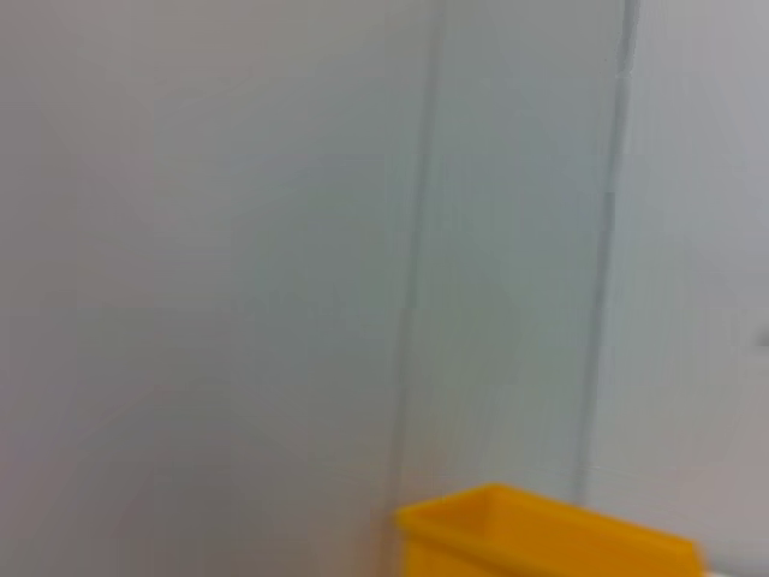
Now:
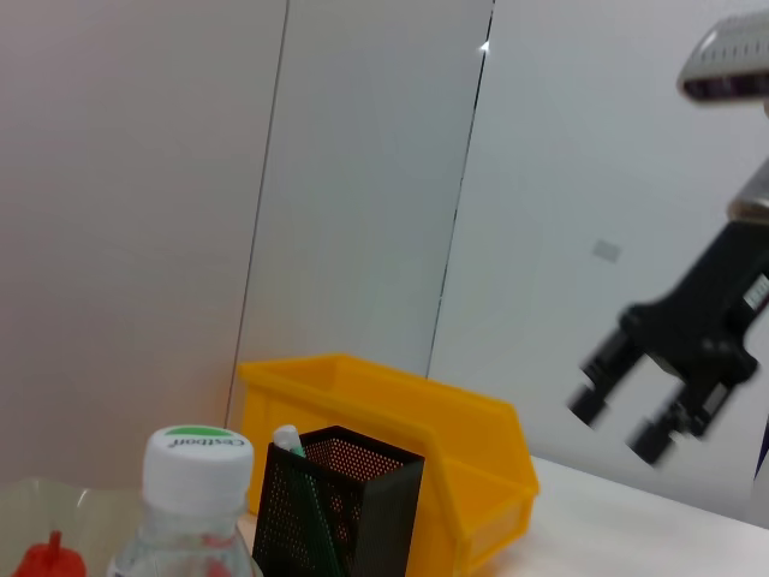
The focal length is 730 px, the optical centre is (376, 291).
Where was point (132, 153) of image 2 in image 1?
[284, 319]
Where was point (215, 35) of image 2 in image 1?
[352, 193]
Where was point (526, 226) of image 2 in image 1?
[674, 320]
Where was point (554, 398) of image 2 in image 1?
[728, 507]
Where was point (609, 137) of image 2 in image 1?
[757, 221]
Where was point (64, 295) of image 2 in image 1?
[229, 467]
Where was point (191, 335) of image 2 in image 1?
[346, 485]
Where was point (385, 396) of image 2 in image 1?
[547, 532]
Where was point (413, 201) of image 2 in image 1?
[550, 307]
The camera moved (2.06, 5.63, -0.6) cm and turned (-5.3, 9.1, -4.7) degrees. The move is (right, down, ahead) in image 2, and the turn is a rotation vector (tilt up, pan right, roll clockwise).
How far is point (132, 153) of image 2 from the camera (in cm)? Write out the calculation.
Same point in image 1: (284, 319)
Lens distortion: small
Without the rotation = (284, 319) rotated by (5.3, -9.1, 4.7) degrees = (163, 238)
Parallax in y = 238 - 153 = 85 px
Pixels from centre = 238 - 291 = -53 px
Depth = (focal length * move down - pixels from centre * move ahead) / parallax = (730 * 5.63 - (-53) * (-0.6)) / 85 = (4109.9 - 31.8) / 85 = 4078.1 / 85 = 48.0 cm
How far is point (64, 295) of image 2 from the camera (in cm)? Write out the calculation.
Same point in image 1: (229, 467)
Lens distortion: small
Without the rotation = (229, 467) rotated by (5.3, -9.1, 4.7) degrees = (95, 386)
Parallax in y = 386 - 295 = 91 px
Pixels from centre = 386 - 291 = 95 px
Depth = (focal length * move down - pixels from centre * move ahead) / parallax = (730 * 5.63 - 95 * (-0.6)) / 91 = (4109.9 - (-57)) / 91 = 4166.9 / 91 = 45.8 cm
